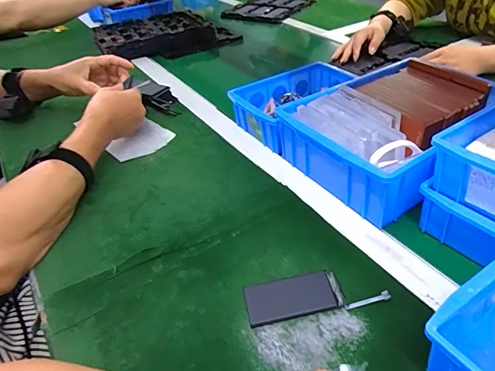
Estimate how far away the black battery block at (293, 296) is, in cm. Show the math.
Opposite edges: (246, 309), (333, 288)
True span ≈ 8.6 cm
Span in pixels = √((333 - 246)² + (309 - 288)²) = 89 px
Focal length ≈ 380 px
Distance = focal length · true span / span in pixels = 380 · 8.6 / 89 = 36.7 cm
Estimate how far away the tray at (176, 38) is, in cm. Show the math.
Opposite edges: (103, 53), (228, 29)
True span ≈ 34.2 cm
Span in pixels = √((228 - 103)² + (53 - 29)²) = 127 px
Distance = focal length · true span / span in pixels = 380 · 34.2 / 127 = 102.3 cm
